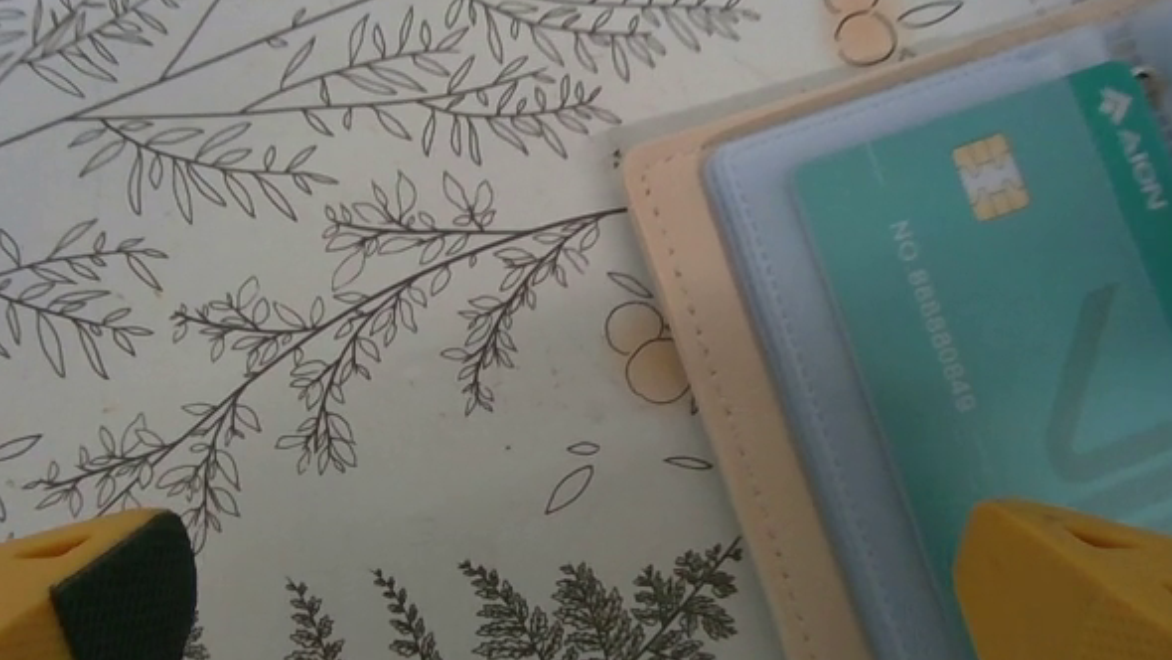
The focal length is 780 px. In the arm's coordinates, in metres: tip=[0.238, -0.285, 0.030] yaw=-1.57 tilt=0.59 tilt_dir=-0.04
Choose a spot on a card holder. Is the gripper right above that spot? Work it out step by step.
Card holder: at (875, 659)
Going straight down, the gripper lands at: (568, 511)
Error right in the image ≈ 0.044 m
Error up in the image ≈ -0.022 m
Image right, in the arm's axes = (cos(yaw), sin(yaw)) = (cos(-1.57), sin(-1.57)) = (0.001, -1.000)
Image up, in the arm's axes = (-sin(yaw), cos(yaw)) = (1.000, 0.001)
Move = error right · image right + error up · image up = 0.044 · (0.001, -1.000) + (-0.022) · (1.000, 0.001) = (-0.022, -0.044) m
Target = tip + move = (0.238, -0.285) + (-0.022, -0.044) = (0.216, -0.329) m
Distance to move = √((-0.022)² + (-0.044)²) = 0.049 m
Lined up (within 0.02 m)? 0.049 ≥ 0.02, so no
